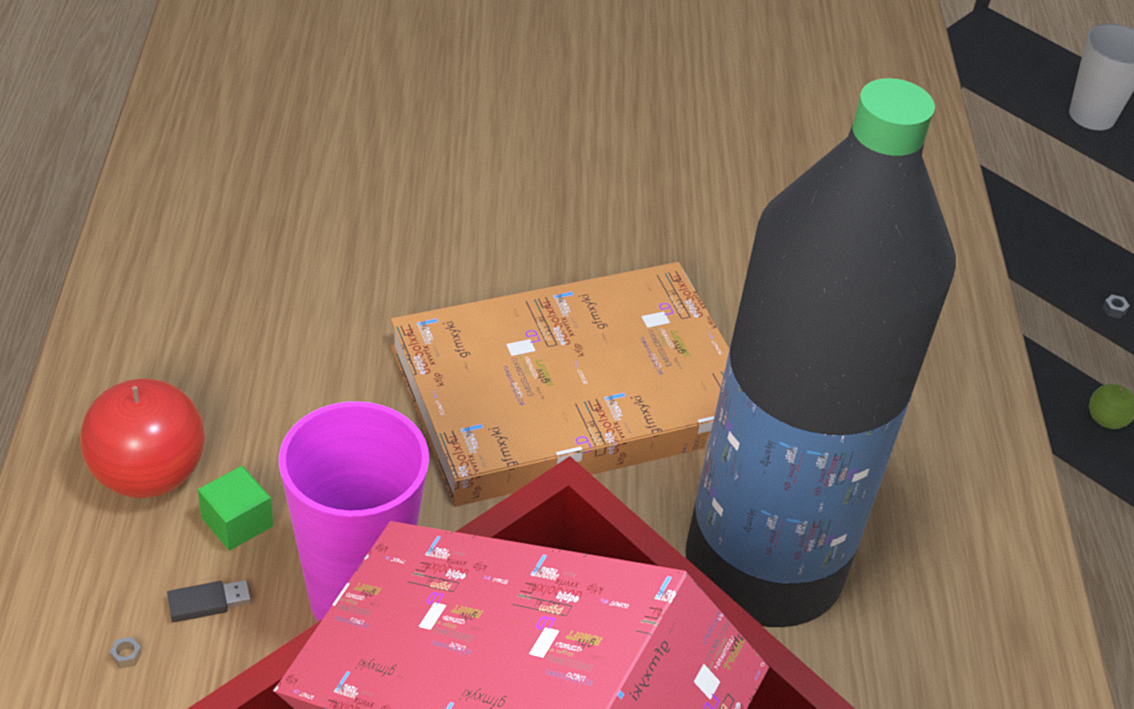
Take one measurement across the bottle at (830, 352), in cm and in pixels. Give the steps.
Real span ≈ 8.5 cm
Endpoints: (736, 319), (915, 382)
Apparent span = √((915 - 736)² + (382 - 319)²) = 190 px
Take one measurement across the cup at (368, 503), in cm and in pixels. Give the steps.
Real span ≈ 6.4 cm
Endpoints: (291, 520), (423, 491)
Apparent span = √((423 - 291)² + (520 - 491)²) = 135 px
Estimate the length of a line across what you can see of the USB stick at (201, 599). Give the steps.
Real span ≈ 4.0 cm
Endpoints: (169, 606), (248, 591)
Apparent span = √((248 - 169)² + (606 - 591)²) = 80 px
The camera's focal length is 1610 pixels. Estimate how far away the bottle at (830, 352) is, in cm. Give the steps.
Depth = focal length × real span / apparent span = 1610 × 8.5 / 190 = 72.0 cm
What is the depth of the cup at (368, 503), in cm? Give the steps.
Depth = focal length × real span / apparent span = 1610 × 6.4 / 135 = 76.3 cm
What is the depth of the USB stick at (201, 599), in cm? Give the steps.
Depth = focal length × real span / apparent span = 1610 × 4.0 / 80 = 80.5 cm
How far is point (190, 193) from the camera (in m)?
1.039
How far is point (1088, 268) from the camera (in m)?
2.080
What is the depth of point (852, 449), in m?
0.742
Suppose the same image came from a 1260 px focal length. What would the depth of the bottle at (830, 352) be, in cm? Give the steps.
Depth = focal length × real span / apparent span = 1260 × 8.5 / 190 = 56.4 cm
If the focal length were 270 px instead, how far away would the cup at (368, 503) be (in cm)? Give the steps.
Depth = focal length × real span / apparent span = 270 × 6.4 / 135 = 12.8 cm
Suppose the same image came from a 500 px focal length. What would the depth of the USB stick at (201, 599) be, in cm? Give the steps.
Depth = focal length × real span / apparent span = 500 × 4.0 / 80 = 25.0 cm
